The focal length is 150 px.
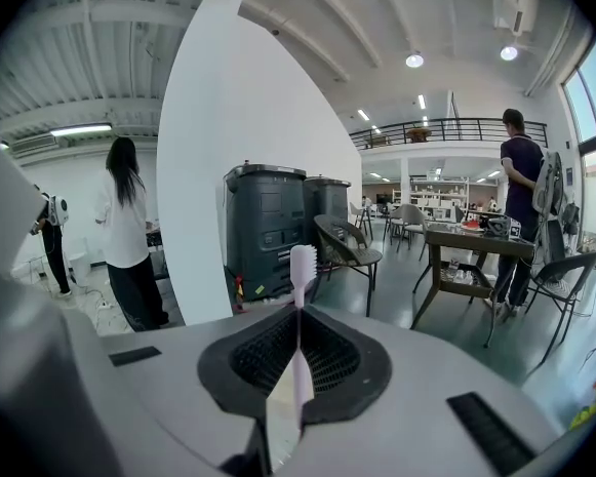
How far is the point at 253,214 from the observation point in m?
0.96

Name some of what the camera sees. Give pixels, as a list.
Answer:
- pale pink toothbrush [303,267]

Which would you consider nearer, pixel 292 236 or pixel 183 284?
pixel 183 284

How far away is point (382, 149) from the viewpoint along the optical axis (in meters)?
4.48

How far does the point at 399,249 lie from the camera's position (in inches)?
90.89

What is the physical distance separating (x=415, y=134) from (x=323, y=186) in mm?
5362

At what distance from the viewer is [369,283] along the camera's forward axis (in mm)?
961

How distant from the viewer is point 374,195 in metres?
7.13

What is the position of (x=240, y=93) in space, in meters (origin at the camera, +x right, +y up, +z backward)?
(-0.622, 1.533, -1.211)

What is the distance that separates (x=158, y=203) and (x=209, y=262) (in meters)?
0.33

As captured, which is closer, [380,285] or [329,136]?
[380,285]

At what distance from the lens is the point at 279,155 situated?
66.15 inches

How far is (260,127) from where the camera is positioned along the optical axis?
144.3cm

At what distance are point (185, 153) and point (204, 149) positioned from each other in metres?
0.08

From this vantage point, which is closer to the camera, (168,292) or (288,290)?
(288,290)

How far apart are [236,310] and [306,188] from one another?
1298 millimetres

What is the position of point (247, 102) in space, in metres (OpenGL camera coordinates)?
(-0.551, 1.467, -1.285)

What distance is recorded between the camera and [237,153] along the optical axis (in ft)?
4.39
